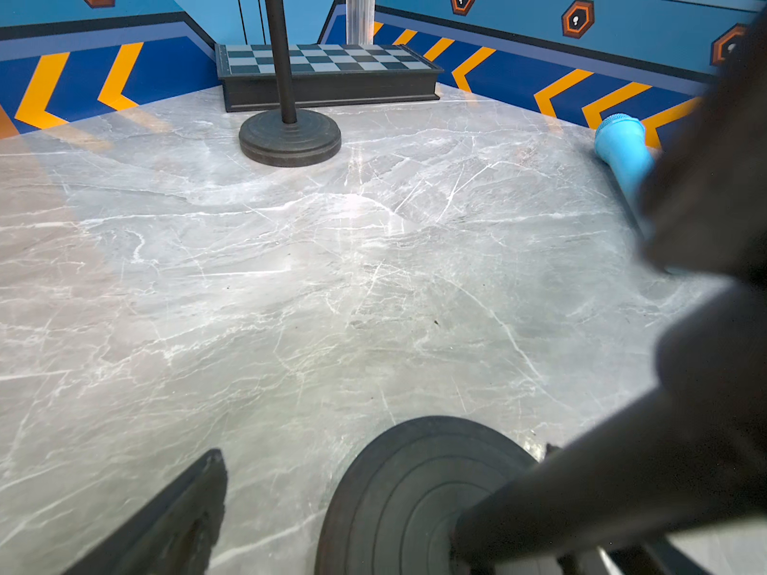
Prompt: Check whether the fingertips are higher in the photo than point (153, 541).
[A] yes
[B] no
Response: A

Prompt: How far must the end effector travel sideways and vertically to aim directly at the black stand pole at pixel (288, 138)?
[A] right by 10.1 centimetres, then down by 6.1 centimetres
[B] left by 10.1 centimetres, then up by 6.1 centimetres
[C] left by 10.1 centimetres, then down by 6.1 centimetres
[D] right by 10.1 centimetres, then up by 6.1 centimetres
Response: B

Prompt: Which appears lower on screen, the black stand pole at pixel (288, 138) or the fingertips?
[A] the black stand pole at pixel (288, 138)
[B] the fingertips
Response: B

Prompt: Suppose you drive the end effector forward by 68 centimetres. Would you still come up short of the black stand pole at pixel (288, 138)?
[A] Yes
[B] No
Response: B

